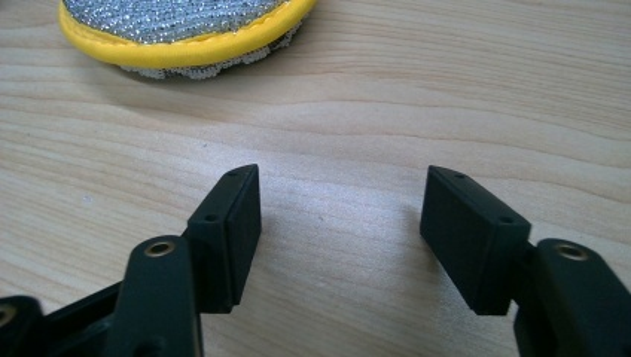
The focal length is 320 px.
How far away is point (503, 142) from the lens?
126 mm

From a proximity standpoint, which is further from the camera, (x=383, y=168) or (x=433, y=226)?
(x=383, y=168)

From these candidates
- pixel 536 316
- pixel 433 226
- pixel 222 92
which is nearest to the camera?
pixel 536 316

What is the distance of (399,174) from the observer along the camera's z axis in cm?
12.0

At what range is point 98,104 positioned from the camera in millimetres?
136

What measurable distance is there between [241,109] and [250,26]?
32 millimetres

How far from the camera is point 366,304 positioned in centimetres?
9.9

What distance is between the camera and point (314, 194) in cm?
11.6

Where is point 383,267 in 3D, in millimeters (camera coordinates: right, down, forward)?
(22, 29, 104)

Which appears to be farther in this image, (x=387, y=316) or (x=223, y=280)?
(x=387, y=316)

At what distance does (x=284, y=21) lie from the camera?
0.126 m

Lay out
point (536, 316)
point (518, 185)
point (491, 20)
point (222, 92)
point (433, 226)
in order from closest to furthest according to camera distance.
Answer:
point (536, 316) < point (433, 226) < point (518, 185) < point (222, 92) < point (491, 20)

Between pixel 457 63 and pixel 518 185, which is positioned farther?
pixel 457 63

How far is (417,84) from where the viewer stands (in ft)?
0.458

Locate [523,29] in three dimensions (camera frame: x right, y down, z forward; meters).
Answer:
(0.101, -0.072, 0.156)

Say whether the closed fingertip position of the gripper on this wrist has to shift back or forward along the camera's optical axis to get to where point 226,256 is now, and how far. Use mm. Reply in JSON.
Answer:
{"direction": "back", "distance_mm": 45}

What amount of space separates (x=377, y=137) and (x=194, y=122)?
0.074m

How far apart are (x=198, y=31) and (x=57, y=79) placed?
0.250 ft

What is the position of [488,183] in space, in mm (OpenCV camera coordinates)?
(64, 2, 118)

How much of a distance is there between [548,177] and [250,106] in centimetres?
11.8

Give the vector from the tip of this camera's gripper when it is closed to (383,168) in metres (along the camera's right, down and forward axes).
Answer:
(0.017, -0.010, 0.009)

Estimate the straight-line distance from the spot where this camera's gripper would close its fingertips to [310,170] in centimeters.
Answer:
1.6

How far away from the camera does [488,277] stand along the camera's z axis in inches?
2.68

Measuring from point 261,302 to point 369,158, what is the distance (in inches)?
2.51

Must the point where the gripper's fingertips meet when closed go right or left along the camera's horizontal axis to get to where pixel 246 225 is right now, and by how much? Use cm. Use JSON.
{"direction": "left", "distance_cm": 2.6}

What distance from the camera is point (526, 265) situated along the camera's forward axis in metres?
0.064

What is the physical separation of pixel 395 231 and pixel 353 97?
2.34 inches
